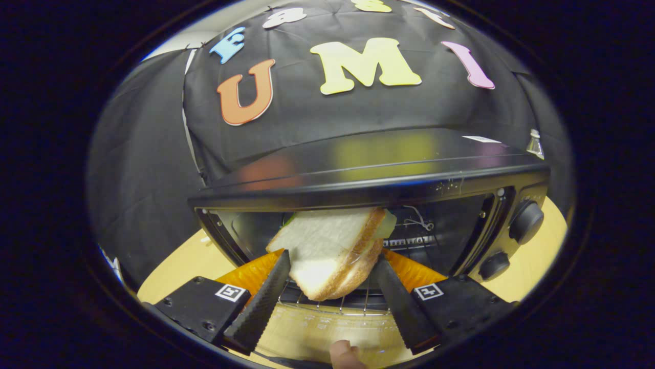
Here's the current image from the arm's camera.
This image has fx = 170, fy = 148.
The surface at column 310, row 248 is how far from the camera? ~126 millimeters
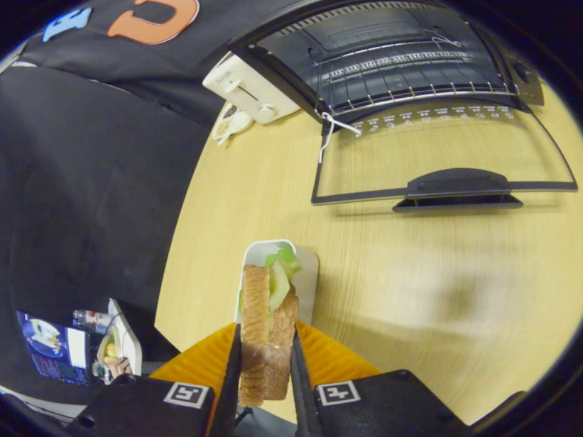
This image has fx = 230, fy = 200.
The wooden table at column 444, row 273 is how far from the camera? ~171 millimeters
